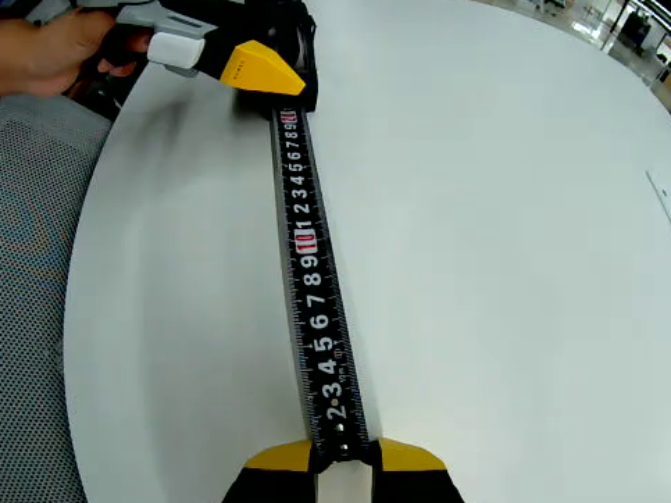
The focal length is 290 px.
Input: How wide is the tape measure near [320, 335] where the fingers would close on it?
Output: 22 mm or so.
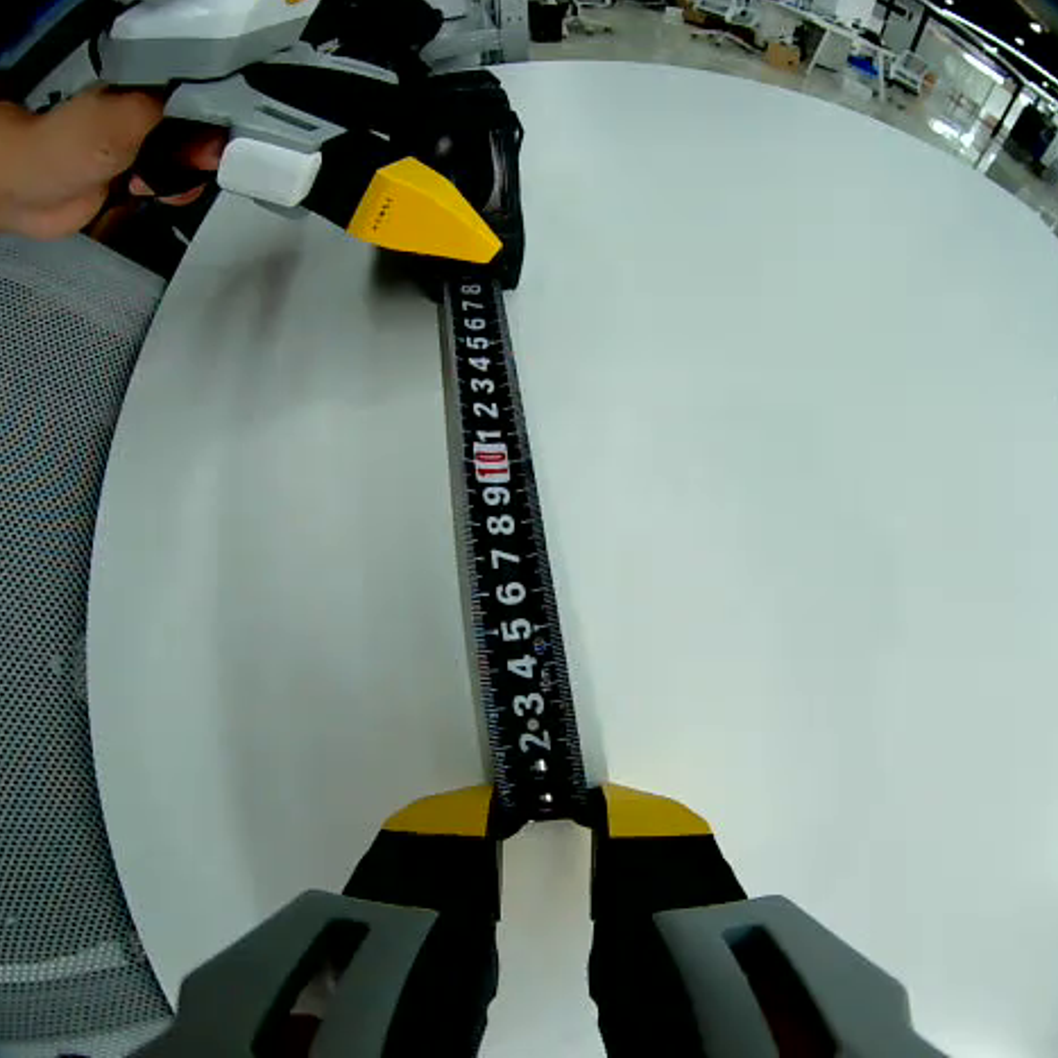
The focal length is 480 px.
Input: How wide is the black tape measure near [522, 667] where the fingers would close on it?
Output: 22 mm or so.
